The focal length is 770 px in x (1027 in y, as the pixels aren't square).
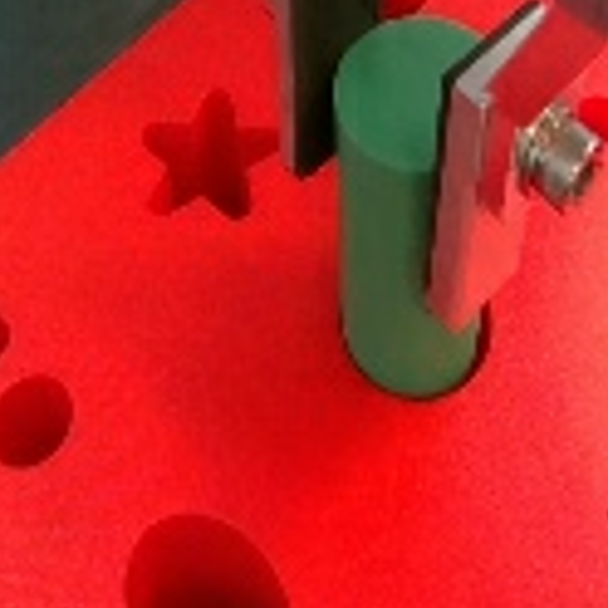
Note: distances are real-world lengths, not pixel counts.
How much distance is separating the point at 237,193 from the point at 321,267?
0.050m

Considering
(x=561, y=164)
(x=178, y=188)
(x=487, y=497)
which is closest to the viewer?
(x=561, y=164)

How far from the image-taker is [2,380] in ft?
0.574

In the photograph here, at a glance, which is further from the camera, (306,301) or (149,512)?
(306,301)

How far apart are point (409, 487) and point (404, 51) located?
0.216 feet

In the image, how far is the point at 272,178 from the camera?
0.200 metres

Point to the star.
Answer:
(208, 159)

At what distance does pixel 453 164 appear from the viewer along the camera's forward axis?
0.389 feet

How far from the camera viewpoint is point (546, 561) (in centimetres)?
14.9

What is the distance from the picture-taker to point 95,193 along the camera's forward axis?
200mm

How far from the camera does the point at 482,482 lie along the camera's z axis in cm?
15.8

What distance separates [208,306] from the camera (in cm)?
18.1

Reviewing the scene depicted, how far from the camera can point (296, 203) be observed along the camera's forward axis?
19.5cm

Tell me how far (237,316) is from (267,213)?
2.5 cm

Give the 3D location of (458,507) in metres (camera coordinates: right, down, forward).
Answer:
(0.032, 0.032, 0.156)

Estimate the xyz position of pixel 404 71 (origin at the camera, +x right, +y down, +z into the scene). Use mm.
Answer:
(19, -33, 144)

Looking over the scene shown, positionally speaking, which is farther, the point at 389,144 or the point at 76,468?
the point at 76,468

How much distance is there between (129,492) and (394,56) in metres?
0.085
